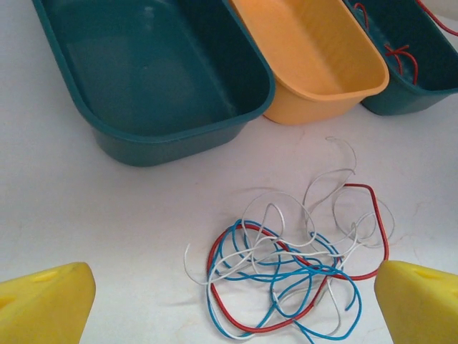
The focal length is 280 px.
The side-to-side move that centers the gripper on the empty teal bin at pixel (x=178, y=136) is 3.7 centimetres to the left.
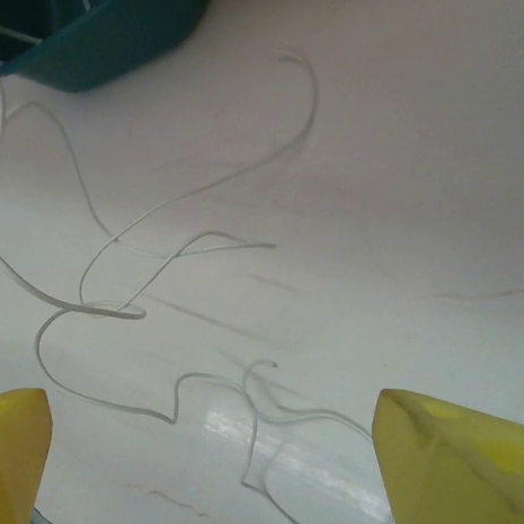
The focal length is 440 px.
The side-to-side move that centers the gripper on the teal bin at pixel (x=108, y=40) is 5.6 centimetres to the left.
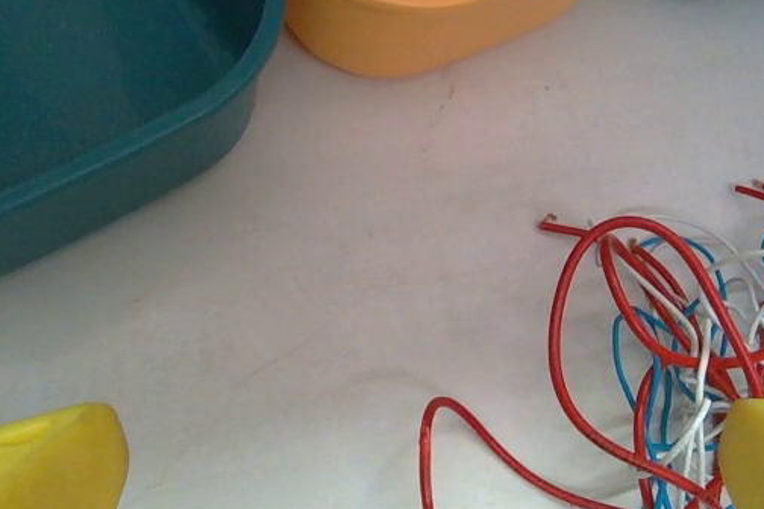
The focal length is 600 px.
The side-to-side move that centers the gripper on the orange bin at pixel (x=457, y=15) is 1.2 centimetres to the right.
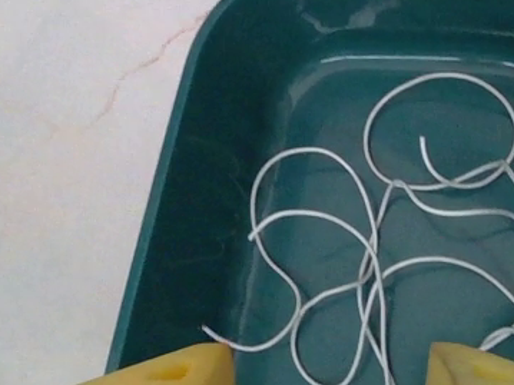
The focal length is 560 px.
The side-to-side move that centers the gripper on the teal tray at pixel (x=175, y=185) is 5.9 centimetres to the left.
